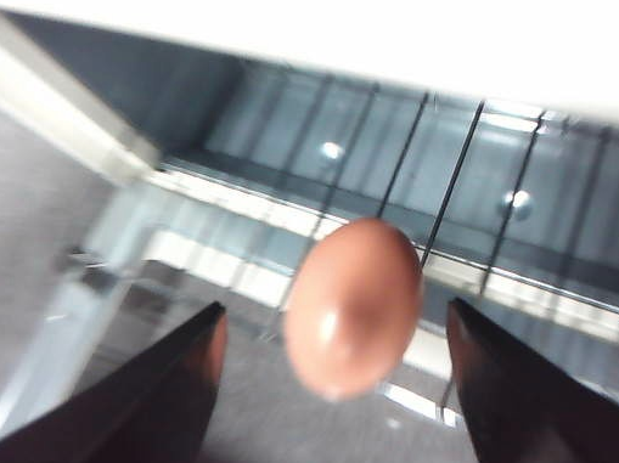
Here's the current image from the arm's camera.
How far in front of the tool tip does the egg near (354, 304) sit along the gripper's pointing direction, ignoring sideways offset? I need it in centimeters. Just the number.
4.6
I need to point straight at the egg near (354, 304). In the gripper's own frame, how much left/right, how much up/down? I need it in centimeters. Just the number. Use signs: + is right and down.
(0.5, 2.7)
